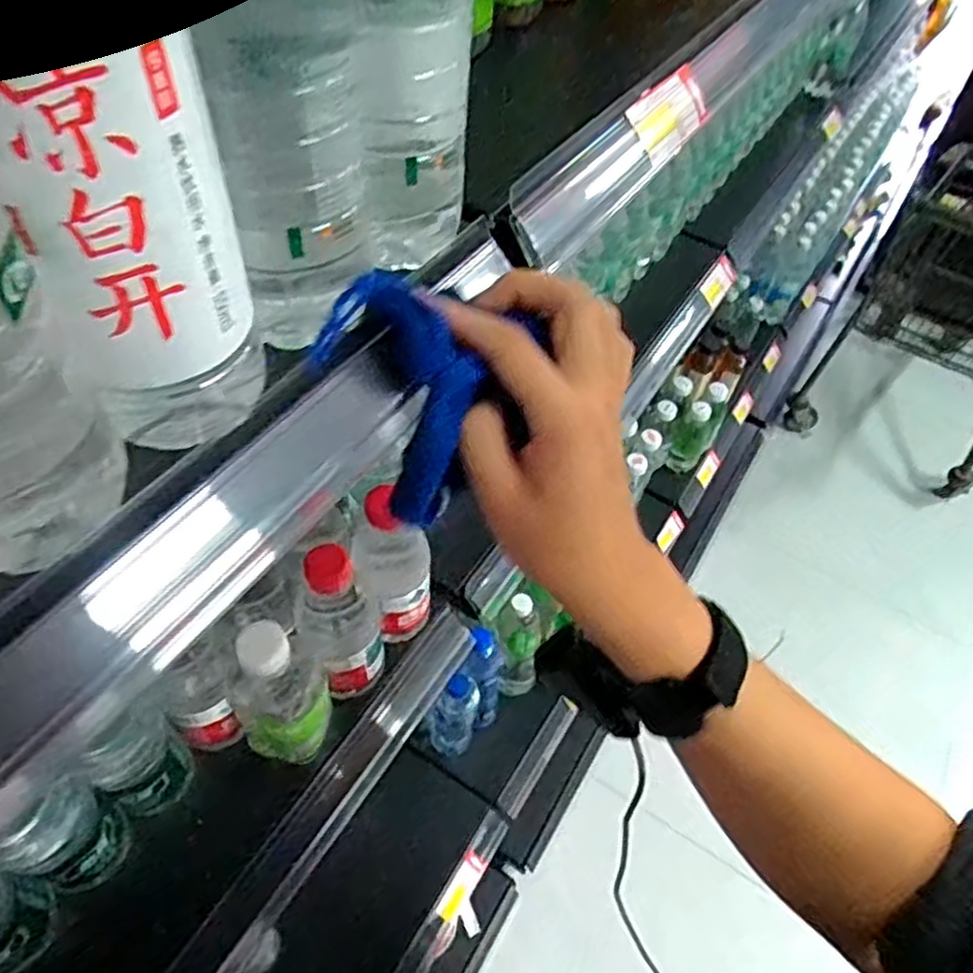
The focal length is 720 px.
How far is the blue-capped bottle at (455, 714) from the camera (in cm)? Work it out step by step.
Edges: (473, 678), (436, 752)
True size ≈ 12.0 cm
Size in the image = √((473 − 436)² + (752 − 678)²) = 83 px
Depth = focal length × true size / size in the image = 720 × 12.0 / 83 = 104.1 cm
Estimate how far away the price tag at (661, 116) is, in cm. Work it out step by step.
Edges: (637, 138), (702, 94)
True size ≈ 5.4 cm
Size in the image = √((702 − 637)² + (138 − 94)²) = 78 px
Depth = focal length × true size / size in the image = 720 × 5.4 / 78 = 49.8 cm
